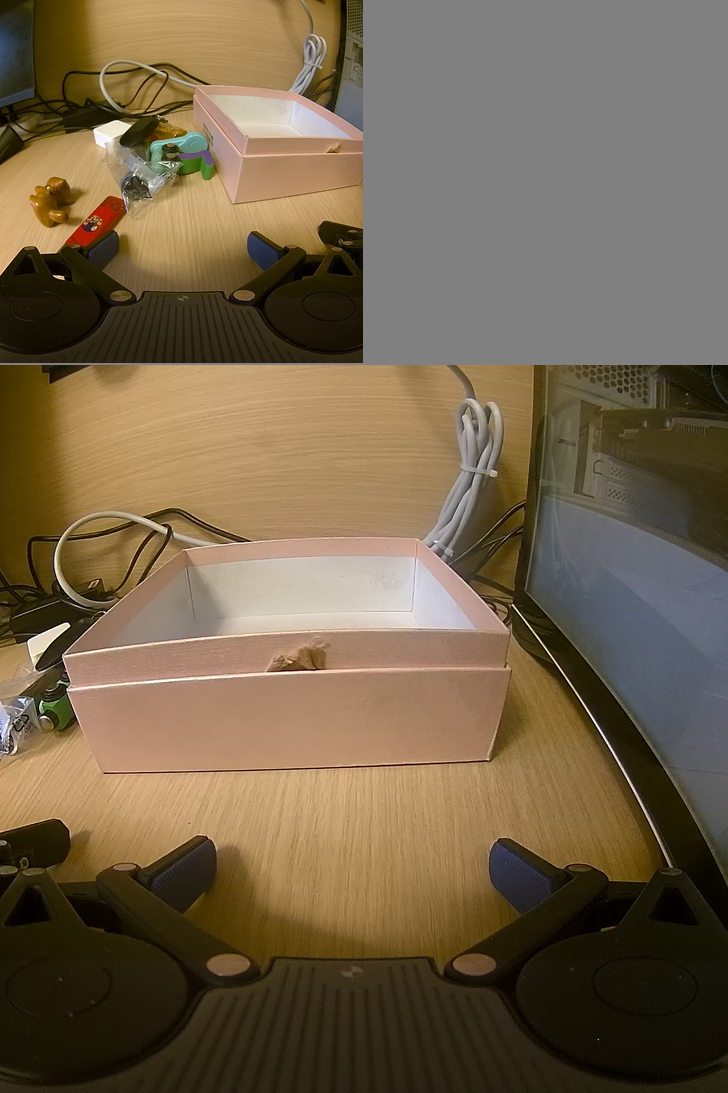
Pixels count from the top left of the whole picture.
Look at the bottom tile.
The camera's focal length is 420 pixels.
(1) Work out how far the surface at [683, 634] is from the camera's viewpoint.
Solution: ~129 millimetres
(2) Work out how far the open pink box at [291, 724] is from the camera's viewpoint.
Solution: ~182 millimetres
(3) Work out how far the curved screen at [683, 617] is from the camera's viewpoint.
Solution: ~128 millimetres
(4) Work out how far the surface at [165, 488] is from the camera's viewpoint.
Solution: ~340 millimetres
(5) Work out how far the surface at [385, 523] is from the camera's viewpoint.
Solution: ~364 millimetres
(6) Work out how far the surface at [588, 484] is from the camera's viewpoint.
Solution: ~193 millimetres
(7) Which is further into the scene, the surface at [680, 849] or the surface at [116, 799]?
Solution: The surface at [116, 799]
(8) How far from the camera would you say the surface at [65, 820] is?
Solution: ~160 millimetres
